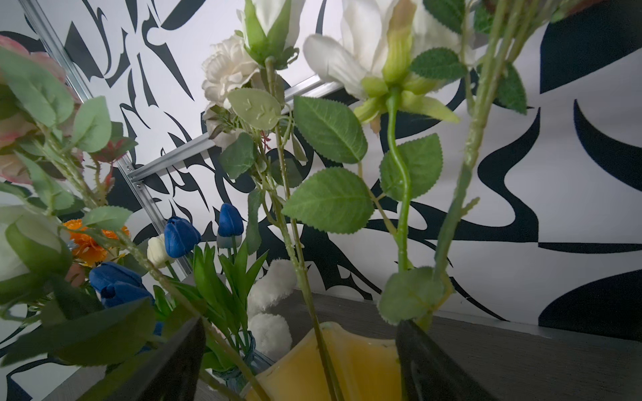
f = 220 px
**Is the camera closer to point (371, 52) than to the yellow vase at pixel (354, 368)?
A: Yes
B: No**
A

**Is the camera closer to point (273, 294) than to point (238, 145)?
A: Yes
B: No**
B

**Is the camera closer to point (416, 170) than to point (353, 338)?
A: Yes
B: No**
A

